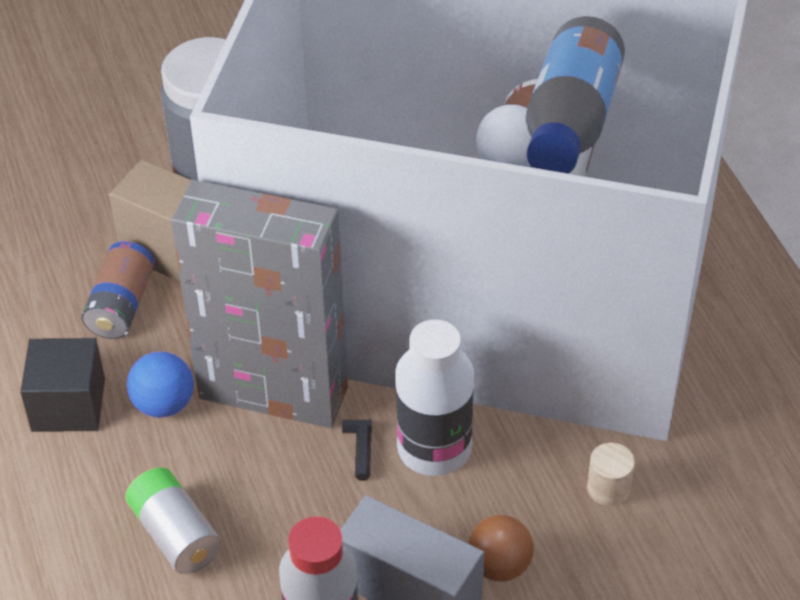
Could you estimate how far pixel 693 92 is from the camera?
120.9 centimetres

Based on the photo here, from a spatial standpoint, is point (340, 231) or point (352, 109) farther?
point (352, 109)

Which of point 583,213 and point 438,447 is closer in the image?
point 583,213

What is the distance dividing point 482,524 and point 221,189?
25.4 centimetres

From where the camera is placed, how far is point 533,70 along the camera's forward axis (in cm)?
122.9

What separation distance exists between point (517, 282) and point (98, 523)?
0.30 meters

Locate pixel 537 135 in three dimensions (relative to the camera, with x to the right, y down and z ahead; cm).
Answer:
(7.9, -9.5, 105.2)

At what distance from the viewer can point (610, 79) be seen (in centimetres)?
111.2

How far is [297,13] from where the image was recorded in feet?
4.06

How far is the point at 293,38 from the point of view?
48.73 inches

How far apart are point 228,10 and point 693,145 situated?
1.372 feet

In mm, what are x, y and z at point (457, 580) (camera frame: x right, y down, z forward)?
(33, 161, 1047)

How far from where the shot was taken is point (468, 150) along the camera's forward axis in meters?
1.30

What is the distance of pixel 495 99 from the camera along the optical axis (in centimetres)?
125.8

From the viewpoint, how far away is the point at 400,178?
1.05m

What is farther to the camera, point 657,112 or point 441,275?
point 657,112

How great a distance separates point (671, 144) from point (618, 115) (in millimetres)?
42
